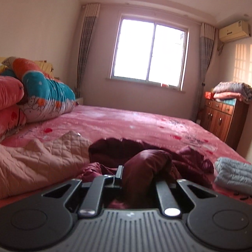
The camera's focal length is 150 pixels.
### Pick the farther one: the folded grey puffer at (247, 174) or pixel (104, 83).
pixel (104, 83)

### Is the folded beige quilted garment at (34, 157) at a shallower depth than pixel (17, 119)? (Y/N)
Y.

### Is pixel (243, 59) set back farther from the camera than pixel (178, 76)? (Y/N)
N.

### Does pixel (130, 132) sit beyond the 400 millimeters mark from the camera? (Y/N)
Y.

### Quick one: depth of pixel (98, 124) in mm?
1023

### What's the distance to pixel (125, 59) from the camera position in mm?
2423

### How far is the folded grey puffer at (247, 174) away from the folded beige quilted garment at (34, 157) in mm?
836

